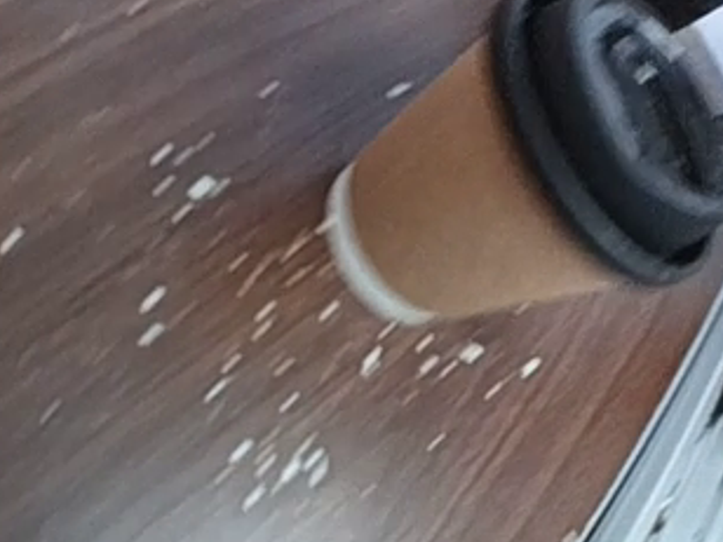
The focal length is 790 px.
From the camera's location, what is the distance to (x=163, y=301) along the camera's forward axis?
0.211 meters

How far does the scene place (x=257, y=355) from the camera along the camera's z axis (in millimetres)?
224

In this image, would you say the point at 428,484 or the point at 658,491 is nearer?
the point at 428,484

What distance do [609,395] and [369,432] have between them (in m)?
0.136

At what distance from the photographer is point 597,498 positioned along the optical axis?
0.304 metres

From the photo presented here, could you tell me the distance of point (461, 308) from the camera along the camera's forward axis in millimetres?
241

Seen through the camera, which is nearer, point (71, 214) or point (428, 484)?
point (71, 214)

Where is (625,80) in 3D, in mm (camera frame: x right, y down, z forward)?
(66, -48, 189)

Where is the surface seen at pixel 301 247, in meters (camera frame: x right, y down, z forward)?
(-0.019, -0.007, 0.247)

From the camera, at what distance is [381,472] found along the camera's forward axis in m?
0.239

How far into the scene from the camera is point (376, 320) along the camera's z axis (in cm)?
25.6

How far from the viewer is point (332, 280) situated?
0.820 ft

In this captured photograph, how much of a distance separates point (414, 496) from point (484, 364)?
0.198 ft

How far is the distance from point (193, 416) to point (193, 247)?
0.049 meters

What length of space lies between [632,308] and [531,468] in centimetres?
11.5

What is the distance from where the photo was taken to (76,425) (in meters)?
0.184

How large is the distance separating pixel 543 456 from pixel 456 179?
13.5cm

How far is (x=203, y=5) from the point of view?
255 mm

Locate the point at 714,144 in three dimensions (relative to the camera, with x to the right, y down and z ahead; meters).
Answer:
(0.098, -0.037, 0.204)

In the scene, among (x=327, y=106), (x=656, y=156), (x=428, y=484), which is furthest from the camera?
(x=327, y=106)

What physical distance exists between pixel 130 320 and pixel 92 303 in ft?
0.037

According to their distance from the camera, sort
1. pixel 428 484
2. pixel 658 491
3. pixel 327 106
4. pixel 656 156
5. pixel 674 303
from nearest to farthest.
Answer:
pixel 656 156 → pixel 428 484 → pixel 327 106 → pixel 658 491 → pixel 674 303

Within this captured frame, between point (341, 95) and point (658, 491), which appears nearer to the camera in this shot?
point (341, 95)
